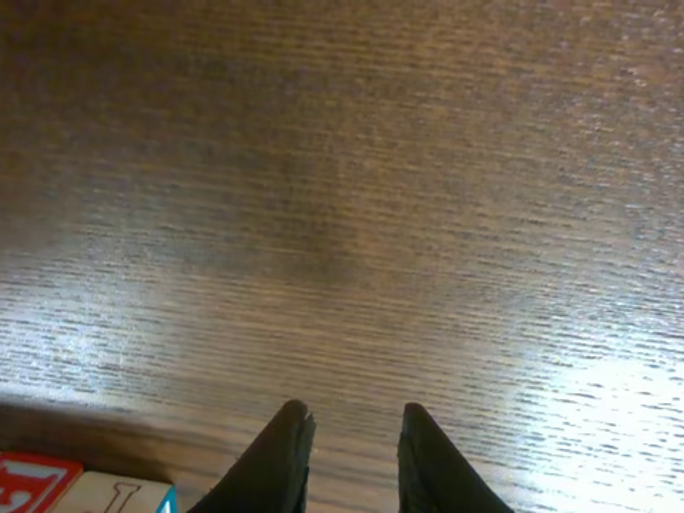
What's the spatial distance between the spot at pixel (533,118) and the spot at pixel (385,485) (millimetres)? 112 millimetres
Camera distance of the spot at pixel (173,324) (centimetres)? 13.3 centimetres
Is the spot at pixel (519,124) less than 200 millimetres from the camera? yes
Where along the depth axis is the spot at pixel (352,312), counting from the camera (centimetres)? 12.4 centimetres
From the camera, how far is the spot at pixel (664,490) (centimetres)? 12.8 centimetres
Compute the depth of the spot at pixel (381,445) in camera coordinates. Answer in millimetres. 137 millimetres
